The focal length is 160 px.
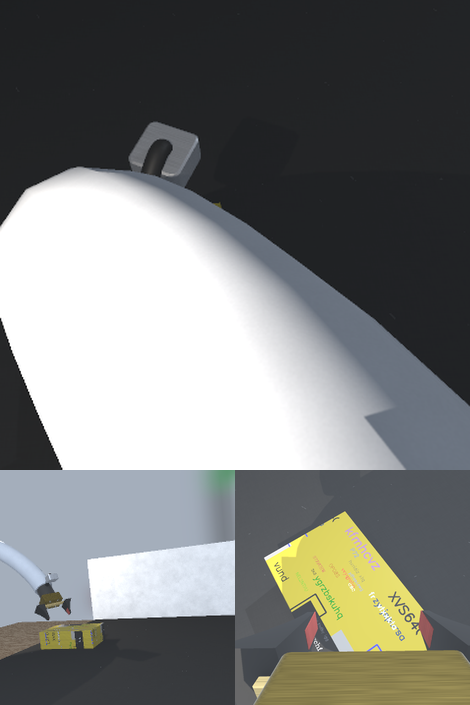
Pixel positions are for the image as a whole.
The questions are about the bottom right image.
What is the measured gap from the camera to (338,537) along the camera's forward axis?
0.215 m

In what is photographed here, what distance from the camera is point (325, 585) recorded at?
196 millimetres

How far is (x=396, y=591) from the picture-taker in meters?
0.183

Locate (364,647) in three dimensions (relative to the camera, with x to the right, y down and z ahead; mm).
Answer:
(13, 64, 169)

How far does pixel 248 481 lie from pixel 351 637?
41.0 cm

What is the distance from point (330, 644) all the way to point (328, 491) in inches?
11.79

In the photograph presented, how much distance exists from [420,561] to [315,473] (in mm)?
290

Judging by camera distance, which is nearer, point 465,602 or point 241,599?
point 465,602

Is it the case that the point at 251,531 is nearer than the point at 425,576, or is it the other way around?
the point at 425,576

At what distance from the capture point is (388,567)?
193mm

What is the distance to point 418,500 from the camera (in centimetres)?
29.4

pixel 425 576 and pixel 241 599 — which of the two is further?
pixel 241 599

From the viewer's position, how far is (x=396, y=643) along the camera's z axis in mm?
166

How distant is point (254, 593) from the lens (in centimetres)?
27.8

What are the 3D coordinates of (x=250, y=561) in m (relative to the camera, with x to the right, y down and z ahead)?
(-0.180, -0.047, 0.299)

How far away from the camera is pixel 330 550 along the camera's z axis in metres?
0.210

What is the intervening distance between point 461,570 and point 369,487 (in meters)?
0.233

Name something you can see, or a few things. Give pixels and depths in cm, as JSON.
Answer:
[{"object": "box", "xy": [346, 591], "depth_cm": 19.1}]
